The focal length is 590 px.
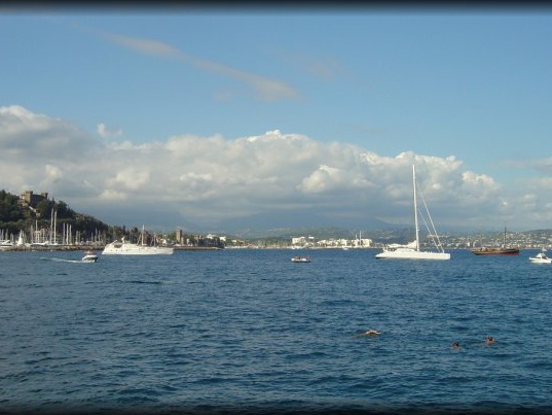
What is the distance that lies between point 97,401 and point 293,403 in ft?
19.2

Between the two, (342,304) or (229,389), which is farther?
(342,304)

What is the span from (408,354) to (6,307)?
29522mm

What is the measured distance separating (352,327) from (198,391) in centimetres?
1443

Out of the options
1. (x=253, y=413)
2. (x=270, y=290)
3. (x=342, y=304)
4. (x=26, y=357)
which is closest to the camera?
(x=253, y=413)

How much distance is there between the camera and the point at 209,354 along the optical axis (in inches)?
953

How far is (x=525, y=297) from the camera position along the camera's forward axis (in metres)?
48.0

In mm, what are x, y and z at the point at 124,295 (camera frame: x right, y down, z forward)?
(-12923, 7510, 51263)

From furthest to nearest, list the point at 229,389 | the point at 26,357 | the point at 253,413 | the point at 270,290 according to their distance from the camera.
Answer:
the point at 270,290 > the point at 26,357 > the point at 229,389 > the point at 253,413

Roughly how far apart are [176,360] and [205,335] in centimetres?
655

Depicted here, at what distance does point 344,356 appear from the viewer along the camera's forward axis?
23415 millimetres

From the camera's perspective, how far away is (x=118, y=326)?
32260mm

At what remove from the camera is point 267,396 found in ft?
57.9

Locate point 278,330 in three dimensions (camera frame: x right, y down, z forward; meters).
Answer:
(0.12, 6.49, 31.10)

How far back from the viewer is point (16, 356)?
2406 centimetres

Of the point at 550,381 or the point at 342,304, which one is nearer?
the point at 550,381

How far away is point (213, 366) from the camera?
72.3 feet

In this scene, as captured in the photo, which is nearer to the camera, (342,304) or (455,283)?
(342,304)

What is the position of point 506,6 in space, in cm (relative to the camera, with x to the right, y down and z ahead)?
(223, -194, 555)

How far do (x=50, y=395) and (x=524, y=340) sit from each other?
20.9m

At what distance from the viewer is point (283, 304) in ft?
144

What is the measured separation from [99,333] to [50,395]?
12.0m

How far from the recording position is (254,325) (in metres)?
32.6
